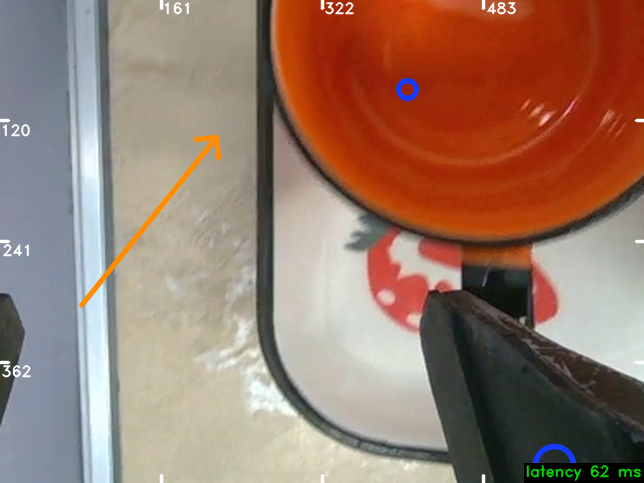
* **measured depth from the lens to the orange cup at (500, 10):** 20.4 centimetres.
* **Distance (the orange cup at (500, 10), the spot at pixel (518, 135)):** 3.6 centimetres.
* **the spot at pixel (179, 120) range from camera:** 24.2 centimetres.
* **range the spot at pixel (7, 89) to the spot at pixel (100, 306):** 9.0 centimetres.
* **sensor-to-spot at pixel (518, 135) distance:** 21.0 centimetres.
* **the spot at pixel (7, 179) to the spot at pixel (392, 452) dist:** 16.2 centimetres.
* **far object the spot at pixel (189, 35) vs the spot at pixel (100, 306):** The spot at pixel (100, 306).
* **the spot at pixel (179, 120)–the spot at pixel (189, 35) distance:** 3.0 centimetres.
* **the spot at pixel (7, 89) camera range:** 23.7 centimetres.
